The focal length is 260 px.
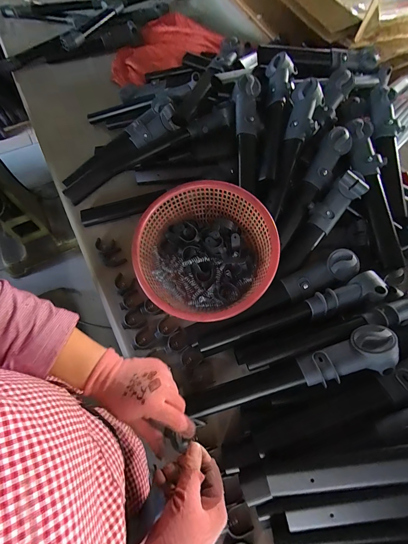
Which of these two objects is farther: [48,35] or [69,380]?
[48,35]

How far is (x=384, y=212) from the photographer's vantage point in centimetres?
60.7

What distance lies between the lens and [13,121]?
6.182 feet

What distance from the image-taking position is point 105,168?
0.723 meters

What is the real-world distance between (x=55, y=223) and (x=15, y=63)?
0.661 metres

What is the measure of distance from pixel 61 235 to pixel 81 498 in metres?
1.416

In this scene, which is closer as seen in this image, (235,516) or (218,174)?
(235,516)

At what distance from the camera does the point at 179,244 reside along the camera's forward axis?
645mm

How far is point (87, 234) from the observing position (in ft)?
2.210

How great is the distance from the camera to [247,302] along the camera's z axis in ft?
1.683

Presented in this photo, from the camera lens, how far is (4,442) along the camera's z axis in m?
0.171

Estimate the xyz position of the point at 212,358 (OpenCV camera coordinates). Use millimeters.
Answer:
(17, 186, 564)

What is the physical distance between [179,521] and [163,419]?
93mm

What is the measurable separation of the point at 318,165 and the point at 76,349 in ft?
2.129

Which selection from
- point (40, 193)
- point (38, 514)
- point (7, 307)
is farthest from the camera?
point (40, 193)

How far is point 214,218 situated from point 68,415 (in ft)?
1.724

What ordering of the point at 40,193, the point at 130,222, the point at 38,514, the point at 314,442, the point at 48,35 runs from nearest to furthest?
the point at 38,514
the point at 314,442
the point at 130,222
the point at 48,35
the point at 40,193

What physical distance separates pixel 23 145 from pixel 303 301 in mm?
2227

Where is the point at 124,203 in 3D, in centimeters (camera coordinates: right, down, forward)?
(-21.2, -18.2, 69.6)

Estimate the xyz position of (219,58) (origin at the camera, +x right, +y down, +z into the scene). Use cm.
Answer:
(4.8, -64.0, 78.9)

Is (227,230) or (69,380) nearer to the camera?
(69,380)

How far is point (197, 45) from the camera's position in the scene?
107.4cm

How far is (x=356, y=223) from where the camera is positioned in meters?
0.640
